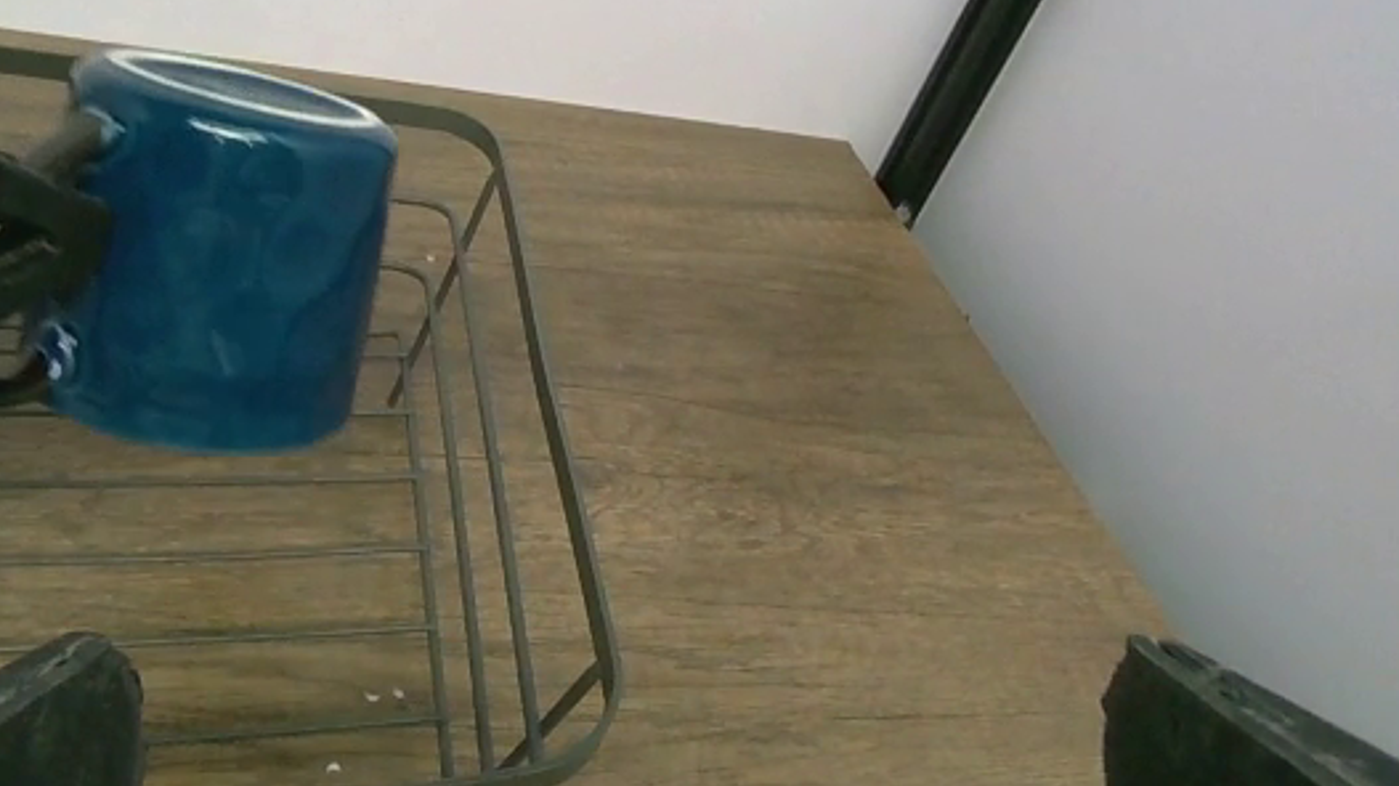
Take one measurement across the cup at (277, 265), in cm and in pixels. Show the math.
Physical size ≈ 6.6 cm
Edge pixels: (111, 243), (376, 279)
Size in the image = √((376 − 111)² + (279 − 243)²) = 267 px
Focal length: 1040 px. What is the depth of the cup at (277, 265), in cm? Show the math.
Distance = focal length × physical size / size in the image = 1040 × 6.6 / 267 = 25.7 cm
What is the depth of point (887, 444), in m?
0.482
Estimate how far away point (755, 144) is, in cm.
67.2
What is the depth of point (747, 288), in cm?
54.8
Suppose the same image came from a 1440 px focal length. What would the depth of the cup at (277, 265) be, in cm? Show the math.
Distance = focal length × physical size / size in the image = 1440 × 6.6 / 267 = 35.6 cm
